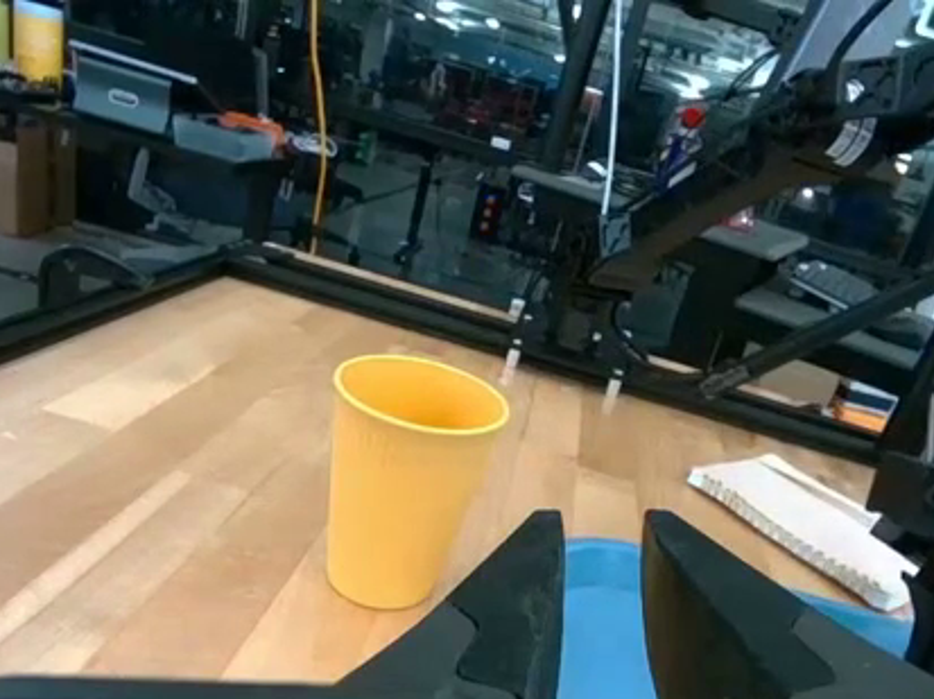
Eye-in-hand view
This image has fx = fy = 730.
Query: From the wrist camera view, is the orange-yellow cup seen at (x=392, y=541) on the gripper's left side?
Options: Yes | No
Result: Yes
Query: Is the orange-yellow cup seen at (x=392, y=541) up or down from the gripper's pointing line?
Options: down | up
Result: down
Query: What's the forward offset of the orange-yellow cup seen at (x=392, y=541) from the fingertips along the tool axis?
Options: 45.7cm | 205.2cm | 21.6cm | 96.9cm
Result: 21.6cm
